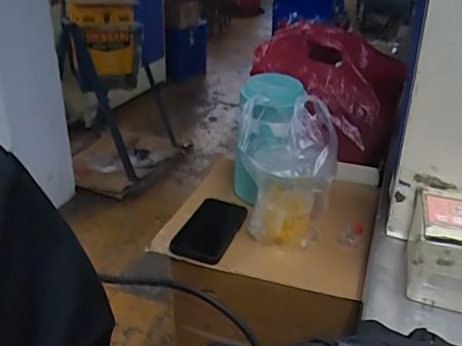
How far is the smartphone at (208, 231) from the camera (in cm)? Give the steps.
Edge pixels: (226, 201), (189, 259)
Physical size across the view ≈ 11.1 cm
Size in pixels = √((226 - 189)² + (259 - 201)²) = 69 px
Focal length ≈ 490 px
Depth = focal length × physical size / size in pixels = 490 × 11.1 / 69 = 78.8 cm
